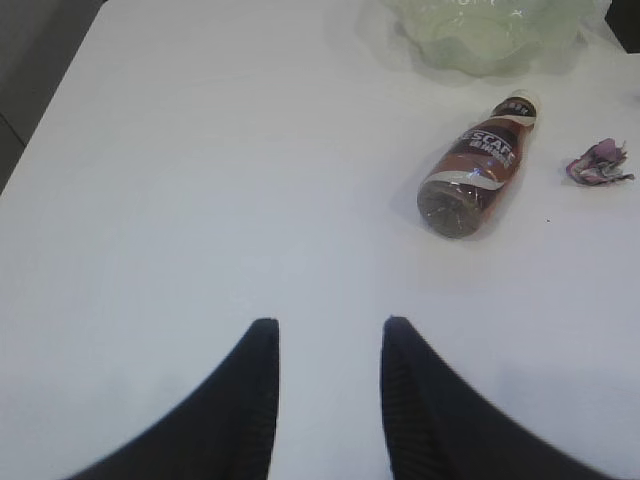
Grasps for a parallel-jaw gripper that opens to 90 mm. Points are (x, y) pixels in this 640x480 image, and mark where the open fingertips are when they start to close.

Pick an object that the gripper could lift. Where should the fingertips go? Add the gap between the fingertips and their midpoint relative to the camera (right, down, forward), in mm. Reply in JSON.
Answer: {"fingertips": [[461, 130], [540, 178]], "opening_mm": 80, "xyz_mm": [153, -60, 424]}

